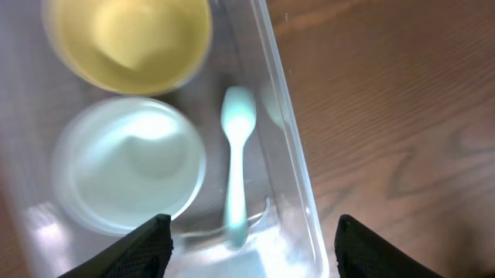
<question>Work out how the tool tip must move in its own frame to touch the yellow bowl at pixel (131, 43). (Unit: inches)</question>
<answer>Left by 4.4in, then up by 2.0in, then forward by 7.2in.</answer>
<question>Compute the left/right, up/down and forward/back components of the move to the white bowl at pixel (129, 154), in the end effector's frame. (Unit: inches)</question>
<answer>Left by 4.8in, then down by 2.2in, then forward by 6.0in.</answer>
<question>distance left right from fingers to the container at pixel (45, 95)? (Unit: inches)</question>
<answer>Left by 7.9in.</answer>
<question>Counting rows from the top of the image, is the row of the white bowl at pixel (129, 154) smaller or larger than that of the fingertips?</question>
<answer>Smaller.</answer>
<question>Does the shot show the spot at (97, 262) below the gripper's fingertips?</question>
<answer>Yes.</answer>
